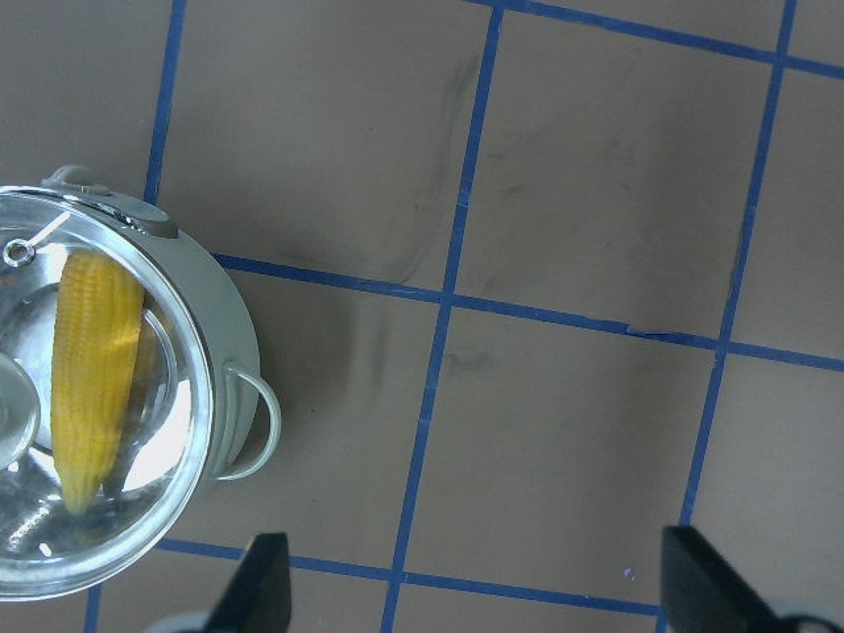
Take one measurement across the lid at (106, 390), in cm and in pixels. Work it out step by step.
Actual size ≈ 21.4 cm
Opposite edges: (106, 214), (106, 576)
Apparent size = 576 − 214 = 362 px
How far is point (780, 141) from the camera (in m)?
0.502
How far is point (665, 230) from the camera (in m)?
0.503
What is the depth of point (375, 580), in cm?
51.5
